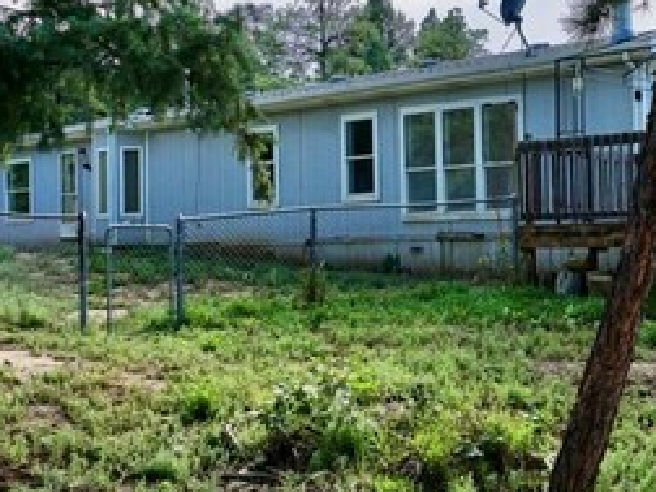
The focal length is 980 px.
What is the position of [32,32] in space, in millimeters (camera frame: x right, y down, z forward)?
(-1124, -835, 4100)

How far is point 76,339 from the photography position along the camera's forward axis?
8846 millimetres

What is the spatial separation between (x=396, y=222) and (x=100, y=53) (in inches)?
452

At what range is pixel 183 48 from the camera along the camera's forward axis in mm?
4308

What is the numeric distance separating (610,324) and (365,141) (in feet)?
42.3

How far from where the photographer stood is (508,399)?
6.13 metres

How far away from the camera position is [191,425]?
5959 mm

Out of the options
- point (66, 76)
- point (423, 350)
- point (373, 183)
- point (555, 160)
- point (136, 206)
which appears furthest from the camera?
point (136, 206)

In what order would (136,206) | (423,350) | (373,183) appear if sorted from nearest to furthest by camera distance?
(423,350) → (373,183) → (136,206)

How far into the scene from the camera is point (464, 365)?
7.31 meters

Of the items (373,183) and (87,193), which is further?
(87,193)

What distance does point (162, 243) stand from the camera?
19.1 metres

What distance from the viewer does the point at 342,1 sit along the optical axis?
3777 centimetres

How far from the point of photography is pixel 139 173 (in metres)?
20.1

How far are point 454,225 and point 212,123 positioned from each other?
10281mm

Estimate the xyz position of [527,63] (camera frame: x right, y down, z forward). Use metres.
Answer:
(2.78, -2.56, 13.40)

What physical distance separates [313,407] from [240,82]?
1.92 meters

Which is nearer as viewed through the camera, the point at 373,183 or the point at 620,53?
the point at 620,53

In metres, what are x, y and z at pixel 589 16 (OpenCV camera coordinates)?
(1.04, -0.92, 3.78)

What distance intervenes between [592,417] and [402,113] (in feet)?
40.3

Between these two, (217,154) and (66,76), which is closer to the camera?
(66,76)

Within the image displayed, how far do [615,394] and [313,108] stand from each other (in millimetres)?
13747

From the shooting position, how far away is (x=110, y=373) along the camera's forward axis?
7.27m
